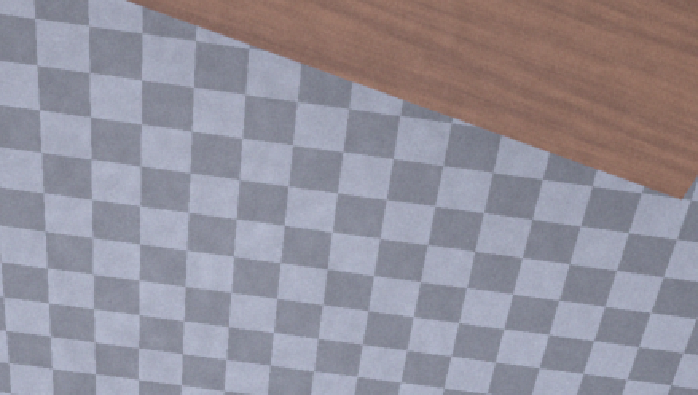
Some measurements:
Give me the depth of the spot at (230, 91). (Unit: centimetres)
26.1 centimeters
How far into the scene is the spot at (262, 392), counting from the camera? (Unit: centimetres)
31.8 centimeters
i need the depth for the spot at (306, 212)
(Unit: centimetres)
28.0 centimeters
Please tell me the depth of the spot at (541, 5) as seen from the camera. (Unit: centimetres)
19.2 centimeters
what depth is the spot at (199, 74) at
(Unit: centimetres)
25.9 centimeters
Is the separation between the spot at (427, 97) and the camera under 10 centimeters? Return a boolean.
false
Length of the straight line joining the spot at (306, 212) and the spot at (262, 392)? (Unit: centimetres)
6.7 centimeters
